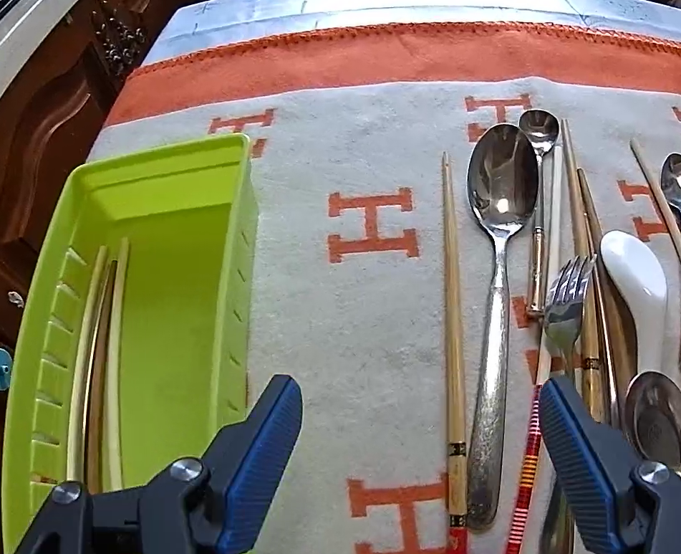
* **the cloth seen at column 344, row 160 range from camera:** 25.6 centimeters
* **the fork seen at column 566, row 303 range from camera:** 17.9 centimeters
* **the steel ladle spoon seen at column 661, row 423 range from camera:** 14.6 centimeters
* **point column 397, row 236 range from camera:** 22.6 centimeters
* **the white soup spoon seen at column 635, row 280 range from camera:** 17.8 centimeters
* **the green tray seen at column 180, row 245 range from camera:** 24.0 centimeters
